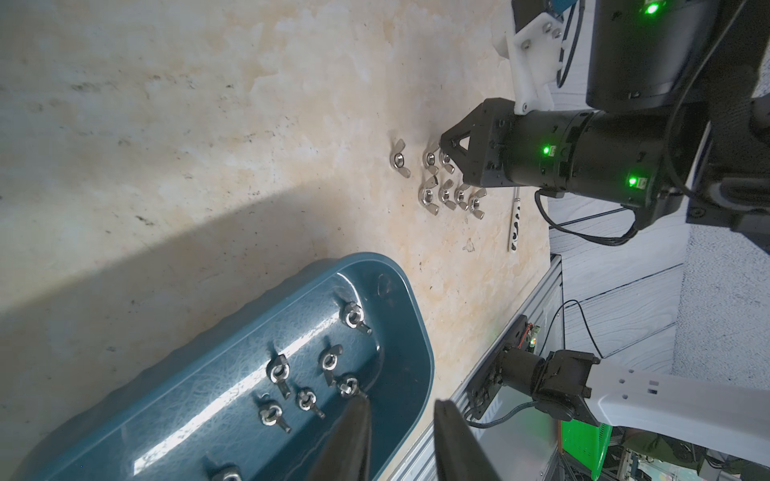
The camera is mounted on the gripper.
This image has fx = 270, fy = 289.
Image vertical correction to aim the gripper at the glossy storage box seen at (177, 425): Down
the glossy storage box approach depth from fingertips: 4.5 cm
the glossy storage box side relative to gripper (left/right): Left
